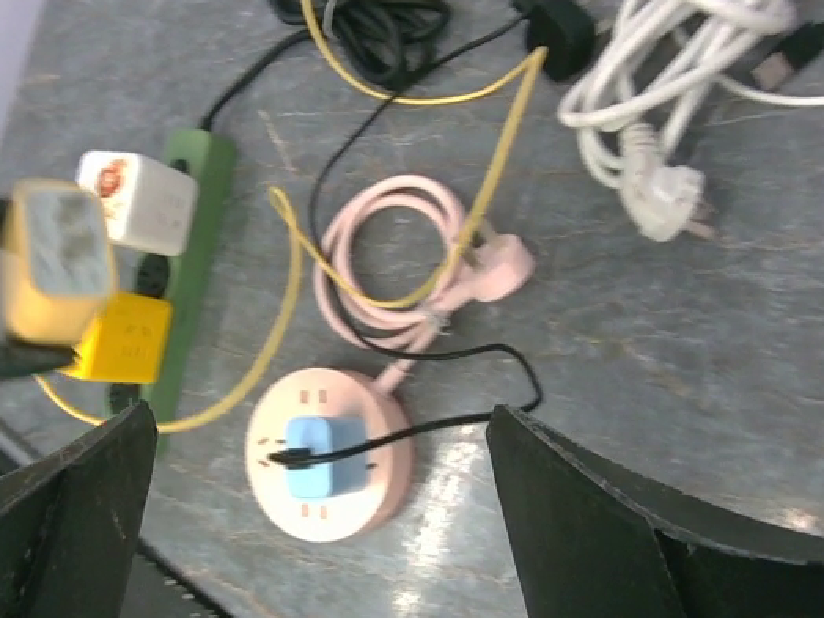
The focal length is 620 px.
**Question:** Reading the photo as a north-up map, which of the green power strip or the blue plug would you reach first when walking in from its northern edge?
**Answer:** the green power strip

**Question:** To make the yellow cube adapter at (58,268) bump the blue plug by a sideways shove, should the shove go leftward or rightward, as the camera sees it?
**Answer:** rightward

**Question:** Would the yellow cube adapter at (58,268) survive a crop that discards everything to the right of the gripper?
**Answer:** yes

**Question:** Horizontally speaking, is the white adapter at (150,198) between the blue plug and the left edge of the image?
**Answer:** yes

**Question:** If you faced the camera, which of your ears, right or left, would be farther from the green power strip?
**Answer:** left

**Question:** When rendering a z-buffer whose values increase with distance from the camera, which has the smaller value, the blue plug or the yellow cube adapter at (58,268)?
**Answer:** the yellow cube adapter

